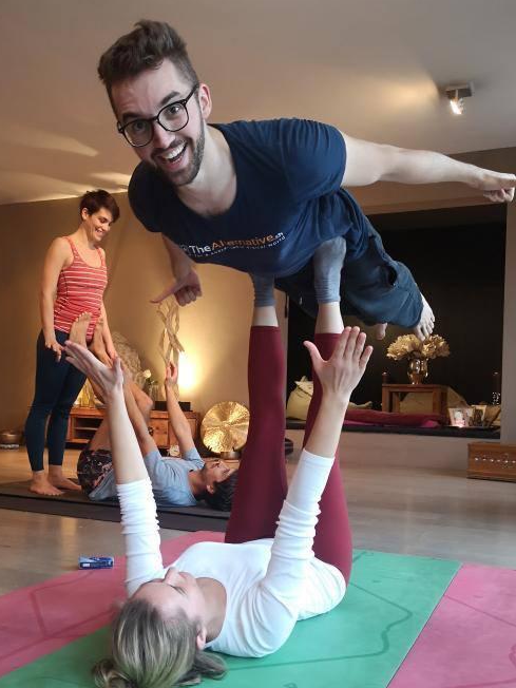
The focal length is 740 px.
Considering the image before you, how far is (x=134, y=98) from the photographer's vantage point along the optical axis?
1.54 meters

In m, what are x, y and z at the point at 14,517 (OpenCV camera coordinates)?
(-1.12, 0.79, 3.31)

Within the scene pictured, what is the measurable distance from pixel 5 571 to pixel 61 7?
313cm

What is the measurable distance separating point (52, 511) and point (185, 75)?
2483mm

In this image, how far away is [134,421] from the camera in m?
3.51

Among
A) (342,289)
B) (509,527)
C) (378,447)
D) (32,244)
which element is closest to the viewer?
(342,289)

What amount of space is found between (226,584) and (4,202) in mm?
7471

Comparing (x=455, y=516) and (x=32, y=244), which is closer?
(x=455, y=516)

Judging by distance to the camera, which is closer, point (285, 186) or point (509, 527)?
point (285, 186)

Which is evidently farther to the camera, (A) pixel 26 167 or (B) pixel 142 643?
(A) pixel 26 167

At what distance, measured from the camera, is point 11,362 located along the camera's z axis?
8.13m

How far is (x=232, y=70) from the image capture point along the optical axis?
16.2 ft

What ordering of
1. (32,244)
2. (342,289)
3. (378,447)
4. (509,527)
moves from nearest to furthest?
(342,289)
(509,527)
(378,447)
(32,244)

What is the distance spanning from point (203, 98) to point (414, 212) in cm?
659

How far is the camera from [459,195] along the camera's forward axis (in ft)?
21.0

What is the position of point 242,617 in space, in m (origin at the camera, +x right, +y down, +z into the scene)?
(-0.03, 0.59, 1.57)

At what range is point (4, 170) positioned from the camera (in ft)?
23.2

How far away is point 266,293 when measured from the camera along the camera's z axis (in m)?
2.28

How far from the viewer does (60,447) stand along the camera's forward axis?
4.19 m

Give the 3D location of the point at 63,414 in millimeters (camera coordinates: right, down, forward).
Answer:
(-1091, 394, 4108)

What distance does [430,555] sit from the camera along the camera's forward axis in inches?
108

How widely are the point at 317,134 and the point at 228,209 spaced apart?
256 mm

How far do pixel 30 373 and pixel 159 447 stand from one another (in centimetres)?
217
